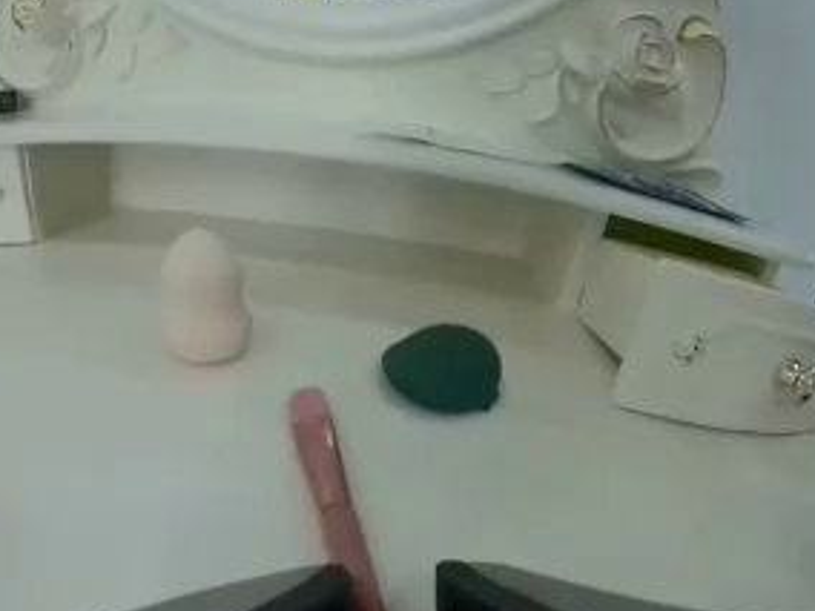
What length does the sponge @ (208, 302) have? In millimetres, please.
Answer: 59 millimetres
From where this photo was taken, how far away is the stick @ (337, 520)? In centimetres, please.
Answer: 12.4 centimetres
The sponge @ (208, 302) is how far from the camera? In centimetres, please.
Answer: 17.2 centimetres
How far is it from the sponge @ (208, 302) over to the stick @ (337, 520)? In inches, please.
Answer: 4.1 inches
